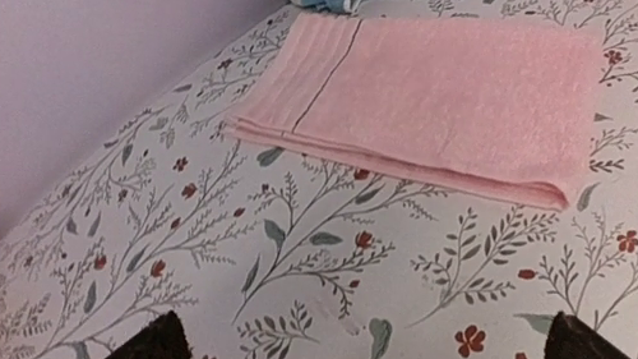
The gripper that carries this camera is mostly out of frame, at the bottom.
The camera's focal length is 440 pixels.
Q1. Where's the pink towel at <472, 105> relative to the claw, left or right?
A1. right

Q2. How far past the fingertips, in the pointing direction, is the pink towel at <472, 105> (inches)? Just the number.
A2. 9.1

